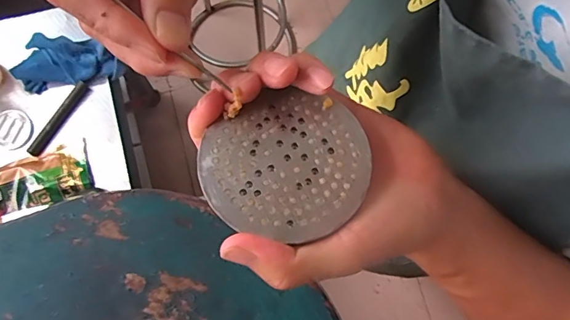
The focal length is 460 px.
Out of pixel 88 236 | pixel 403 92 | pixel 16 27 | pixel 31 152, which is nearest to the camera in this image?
pixel 88 236

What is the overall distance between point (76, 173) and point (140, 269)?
28.91 inches

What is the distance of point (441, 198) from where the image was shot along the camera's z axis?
24.2 cm

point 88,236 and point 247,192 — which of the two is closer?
point 247,192

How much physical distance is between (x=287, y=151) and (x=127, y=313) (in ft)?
0.48

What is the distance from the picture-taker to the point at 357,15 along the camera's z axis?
16.23 inches

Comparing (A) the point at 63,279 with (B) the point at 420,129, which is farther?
(B) the point at 420,129

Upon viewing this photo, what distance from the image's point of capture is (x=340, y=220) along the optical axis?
0.22m

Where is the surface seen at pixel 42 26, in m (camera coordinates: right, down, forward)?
(-0.551, -0.304, 1.049)

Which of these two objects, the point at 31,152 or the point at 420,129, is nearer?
the point at 420,129

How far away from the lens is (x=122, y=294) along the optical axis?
0.28 metres

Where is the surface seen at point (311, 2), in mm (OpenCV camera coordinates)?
(92, -542, 1584)

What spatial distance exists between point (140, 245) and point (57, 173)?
29.24 inches

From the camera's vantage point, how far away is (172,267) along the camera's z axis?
0.29 meters

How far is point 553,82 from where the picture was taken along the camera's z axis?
218 mm

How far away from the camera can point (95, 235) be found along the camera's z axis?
11.47 inches

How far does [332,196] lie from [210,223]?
0.344 feet

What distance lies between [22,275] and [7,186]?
749mm

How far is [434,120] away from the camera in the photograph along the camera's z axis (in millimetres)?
324

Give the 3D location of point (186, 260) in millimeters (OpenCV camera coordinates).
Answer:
(-61, 63, 289)

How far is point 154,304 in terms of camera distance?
0.922ft

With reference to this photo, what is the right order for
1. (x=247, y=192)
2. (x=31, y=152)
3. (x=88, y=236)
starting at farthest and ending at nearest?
(x=31, y=152), (x=88, y=236), (x=247, y=192)

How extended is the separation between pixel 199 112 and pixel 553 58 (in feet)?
0.62
